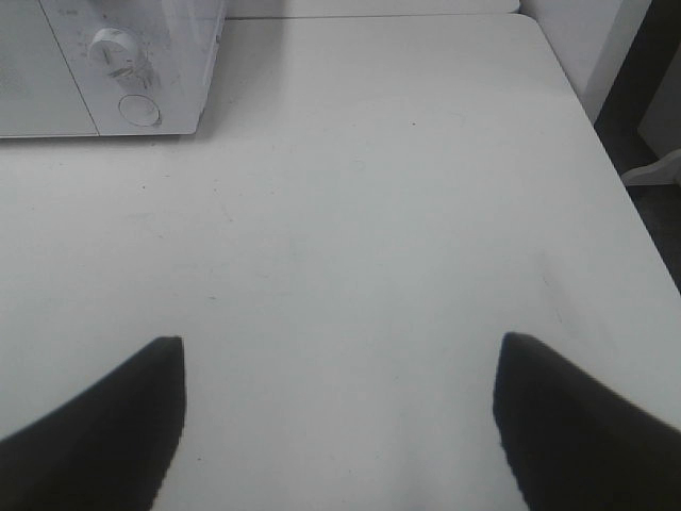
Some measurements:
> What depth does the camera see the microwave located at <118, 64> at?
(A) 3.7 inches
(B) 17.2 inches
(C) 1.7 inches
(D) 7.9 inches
B
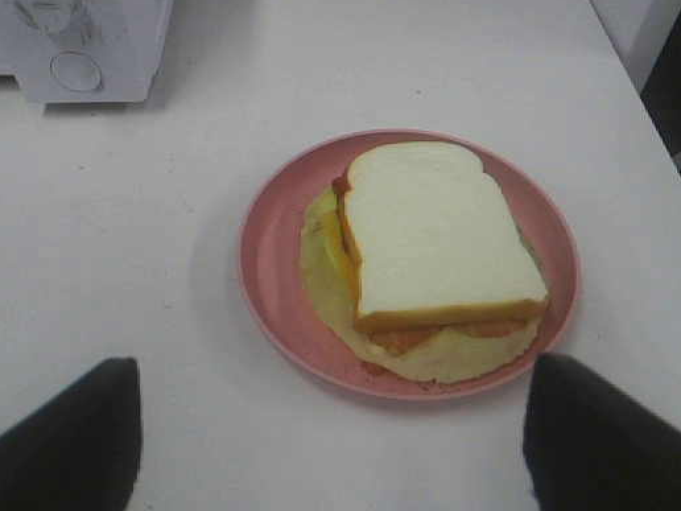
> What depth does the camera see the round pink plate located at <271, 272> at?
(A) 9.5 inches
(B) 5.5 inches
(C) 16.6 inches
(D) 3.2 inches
C
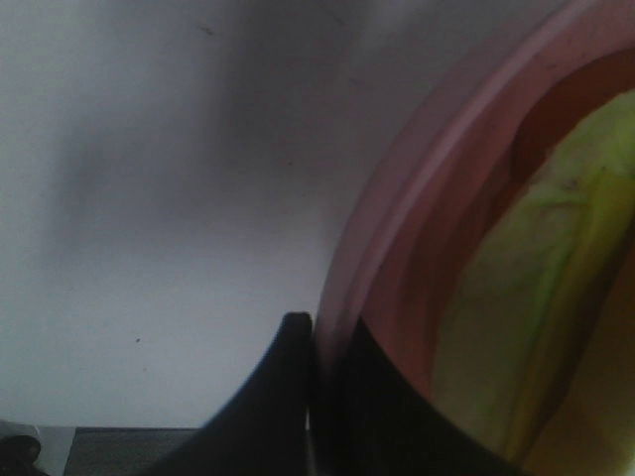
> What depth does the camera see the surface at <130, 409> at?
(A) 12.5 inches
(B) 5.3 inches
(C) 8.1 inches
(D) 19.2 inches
C
